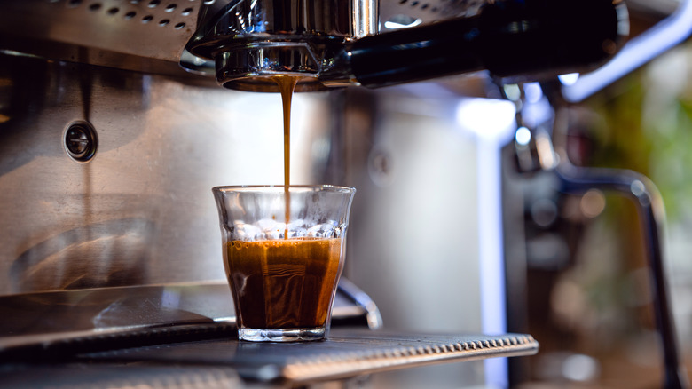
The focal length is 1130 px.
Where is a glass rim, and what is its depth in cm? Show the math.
Position in the image: (282, 187)
Edges: (211, 189), (355, 189)
Span in the image = 355 − 211 = 144 px
Real span ≈ 6.5 cm
Depth = focal length × real span / span in the image = 1130 × 6.5 / 144 = 51.0 cm
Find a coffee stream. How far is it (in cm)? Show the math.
Position in the image: (286, 104)
Edges: (286, 75), (287, 237)
Span in the image = √((287 − 286)² + (237 − 75)²) = 162 px
Real span ≈ 7.5 cm
Depth = focal length × real span / span in the image = 1130 × 7.5 / 162 = 52.3 cm
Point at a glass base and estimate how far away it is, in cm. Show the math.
Position in the image: (281, 335)
Edges: (238, 335), (324, 334)
Span in the image = √((324 − 238)² + (335 − 334)²) = 86 px
Real span ≈ 3.9 cm
Depth = focal length × real span / span in the image = 1130 × 3.9 / 86 = 51.2 cm
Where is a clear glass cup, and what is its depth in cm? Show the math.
Position in the image: (283, 257)
Edges: (281, 340), (285, 187)
Span in the image = √((285 − 281)² + (340 − 187)²) = 153 px
Real span ≈ 6.9 cm
Depth = focal length × real span / span in the image = 1130 × 6.9 / 153 = 51.0 cm
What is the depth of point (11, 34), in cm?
48.5
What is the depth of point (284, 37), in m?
0.500
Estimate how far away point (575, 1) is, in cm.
45.0
